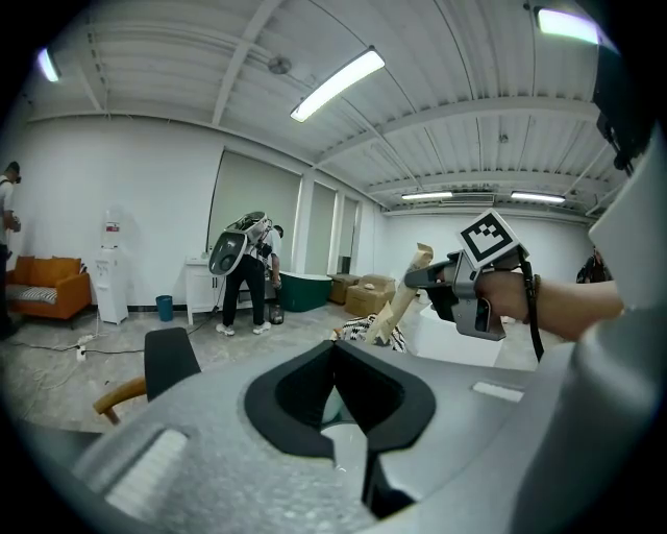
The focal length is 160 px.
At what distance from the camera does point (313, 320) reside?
225.3 cm

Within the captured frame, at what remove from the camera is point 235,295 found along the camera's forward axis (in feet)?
5.14

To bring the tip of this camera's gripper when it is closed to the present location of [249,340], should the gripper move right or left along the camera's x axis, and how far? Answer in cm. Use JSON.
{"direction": "left", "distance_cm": 91.7}

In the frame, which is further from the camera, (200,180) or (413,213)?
(413,213)

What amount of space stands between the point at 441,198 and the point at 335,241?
3008mm

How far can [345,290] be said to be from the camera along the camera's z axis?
2964 millimetres

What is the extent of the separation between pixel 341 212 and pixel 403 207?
2277 millimetres

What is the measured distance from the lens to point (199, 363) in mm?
990

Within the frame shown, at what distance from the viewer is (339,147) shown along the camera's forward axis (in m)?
2.35

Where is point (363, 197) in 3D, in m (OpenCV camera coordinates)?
(0.893, -1.927, 4.278)

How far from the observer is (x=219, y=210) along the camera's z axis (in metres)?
2.10

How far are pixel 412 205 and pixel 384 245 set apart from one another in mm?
1617

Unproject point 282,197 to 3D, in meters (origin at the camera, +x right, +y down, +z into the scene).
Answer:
(-0.948, -1.292, 2.829)

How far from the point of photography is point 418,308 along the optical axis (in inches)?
129.57

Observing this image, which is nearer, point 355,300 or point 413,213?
point 355,300

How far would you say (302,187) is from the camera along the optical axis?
3.00 metres

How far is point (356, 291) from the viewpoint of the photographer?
2643 mm

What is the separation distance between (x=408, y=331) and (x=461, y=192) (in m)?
3.39

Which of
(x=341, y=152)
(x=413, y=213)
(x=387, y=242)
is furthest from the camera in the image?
(x=387, y=242)

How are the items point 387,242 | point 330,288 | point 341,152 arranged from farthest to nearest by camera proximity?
point 387,242, point 330,288, point 341,152

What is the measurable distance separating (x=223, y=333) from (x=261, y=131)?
2.98 metres

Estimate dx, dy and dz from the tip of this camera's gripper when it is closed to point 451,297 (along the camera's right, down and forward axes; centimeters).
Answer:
(19.0, 0.2, 11.1)

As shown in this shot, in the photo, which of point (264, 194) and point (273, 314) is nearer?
point (273, 314)

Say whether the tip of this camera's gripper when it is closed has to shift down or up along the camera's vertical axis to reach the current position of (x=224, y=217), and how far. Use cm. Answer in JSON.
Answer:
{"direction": "up", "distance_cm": 80.5}

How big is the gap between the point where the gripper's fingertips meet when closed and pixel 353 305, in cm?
265.3

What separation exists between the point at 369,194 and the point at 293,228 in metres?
2.38

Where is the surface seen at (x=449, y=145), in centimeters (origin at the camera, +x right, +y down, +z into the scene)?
(184.8, -187.5, 176.9)
